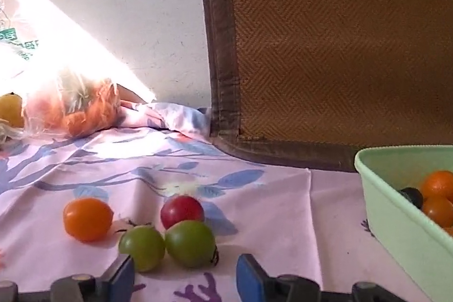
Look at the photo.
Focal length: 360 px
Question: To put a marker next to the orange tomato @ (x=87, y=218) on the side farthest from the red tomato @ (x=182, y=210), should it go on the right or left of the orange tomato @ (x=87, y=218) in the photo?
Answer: left

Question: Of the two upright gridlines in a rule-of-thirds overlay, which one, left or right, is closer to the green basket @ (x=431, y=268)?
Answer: right

